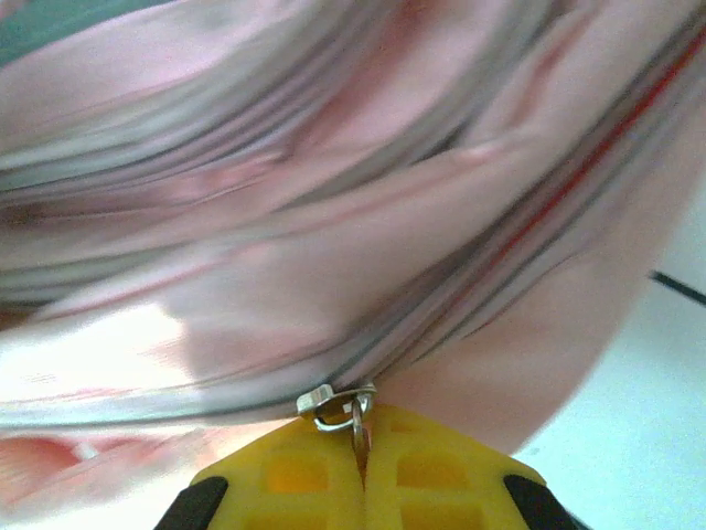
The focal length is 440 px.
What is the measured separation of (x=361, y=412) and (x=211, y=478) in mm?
31

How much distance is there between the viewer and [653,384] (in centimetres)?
16.7

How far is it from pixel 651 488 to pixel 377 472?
158 mm

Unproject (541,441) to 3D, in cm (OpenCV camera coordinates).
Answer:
(7.9, 7.2, 18.1)

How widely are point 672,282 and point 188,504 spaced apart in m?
0.185

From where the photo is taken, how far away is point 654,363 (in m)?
0.168

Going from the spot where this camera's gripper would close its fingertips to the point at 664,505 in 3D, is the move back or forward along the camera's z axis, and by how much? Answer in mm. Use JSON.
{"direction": "forward", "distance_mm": 69}

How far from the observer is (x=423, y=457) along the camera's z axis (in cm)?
7.0

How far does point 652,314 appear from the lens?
0.556 feet

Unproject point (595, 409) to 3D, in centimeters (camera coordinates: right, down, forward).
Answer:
(9.8, 5.6, 17.4)

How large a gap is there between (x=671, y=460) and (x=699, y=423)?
0.69 inches

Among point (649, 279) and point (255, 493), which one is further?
point (649, 279)

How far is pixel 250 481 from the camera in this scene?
0.062m

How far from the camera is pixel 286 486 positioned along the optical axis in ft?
0.231

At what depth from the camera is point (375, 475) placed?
63 mm

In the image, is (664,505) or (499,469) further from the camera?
(664,505)

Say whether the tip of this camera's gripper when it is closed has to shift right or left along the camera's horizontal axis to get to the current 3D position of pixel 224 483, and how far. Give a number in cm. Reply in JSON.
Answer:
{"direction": "left", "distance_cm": 2.0}

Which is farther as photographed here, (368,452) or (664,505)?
(664,505)

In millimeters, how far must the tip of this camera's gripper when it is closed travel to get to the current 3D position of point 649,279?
141

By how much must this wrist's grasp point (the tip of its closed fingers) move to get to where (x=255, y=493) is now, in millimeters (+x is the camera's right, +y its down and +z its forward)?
(-16, -4, -33)

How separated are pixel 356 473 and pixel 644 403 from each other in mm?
155

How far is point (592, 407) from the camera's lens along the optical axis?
0.175 metres

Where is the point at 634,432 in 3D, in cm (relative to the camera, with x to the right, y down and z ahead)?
(11.0, 6.3, 16.8)

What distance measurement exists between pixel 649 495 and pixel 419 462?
0.149m

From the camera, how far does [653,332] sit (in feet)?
0.553
